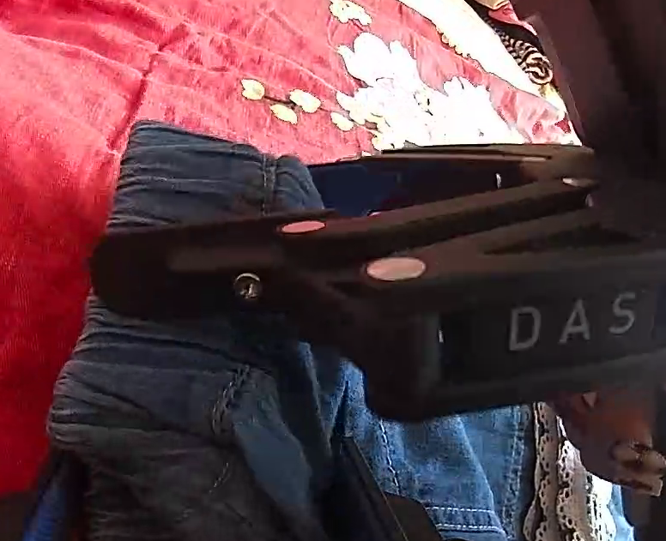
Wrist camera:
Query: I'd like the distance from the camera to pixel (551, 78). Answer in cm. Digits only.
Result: 168.8
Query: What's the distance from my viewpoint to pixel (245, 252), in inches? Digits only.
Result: 3.7
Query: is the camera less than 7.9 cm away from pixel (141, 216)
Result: no
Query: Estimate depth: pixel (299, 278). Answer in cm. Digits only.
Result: 8.5
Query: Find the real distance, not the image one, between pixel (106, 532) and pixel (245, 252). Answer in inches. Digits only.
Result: 2.5
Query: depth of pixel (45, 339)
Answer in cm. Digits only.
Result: 11.6
